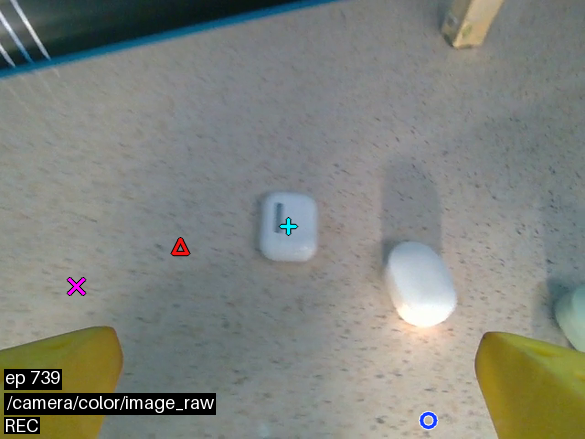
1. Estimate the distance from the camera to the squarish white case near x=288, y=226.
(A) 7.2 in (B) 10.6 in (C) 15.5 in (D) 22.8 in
(B)
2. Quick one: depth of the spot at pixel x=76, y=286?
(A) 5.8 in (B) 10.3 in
(B)
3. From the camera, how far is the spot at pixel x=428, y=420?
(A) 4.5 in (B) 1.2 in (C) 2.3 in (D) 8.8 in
(D)
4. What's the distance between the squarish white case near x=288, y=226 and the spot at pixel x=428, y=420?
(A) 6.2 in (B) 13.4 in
(A)
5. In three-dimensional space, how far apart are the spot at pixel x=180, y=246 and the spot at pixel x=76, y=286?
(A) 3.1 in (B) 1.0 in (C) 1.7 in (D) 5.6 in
(A)
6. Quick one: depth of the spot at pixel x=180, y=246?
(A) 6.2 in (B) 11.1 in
(B)
